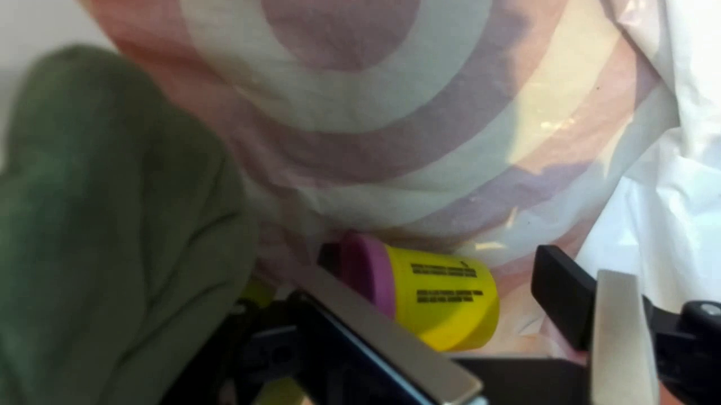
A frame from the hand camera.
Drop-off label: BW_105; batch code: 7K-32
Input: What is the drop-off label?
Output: BW_105
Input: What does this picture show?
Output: A black and grey gripper is near a yellow cylindrical container with a pink rim, lying on its side on crinkled plastic with red and white rings, with some green fabric at the left.
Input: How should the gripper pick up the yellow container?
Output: Gently, around its rounded sides.
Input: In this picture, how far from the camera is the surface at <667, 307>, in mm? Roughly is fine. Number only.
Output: 145
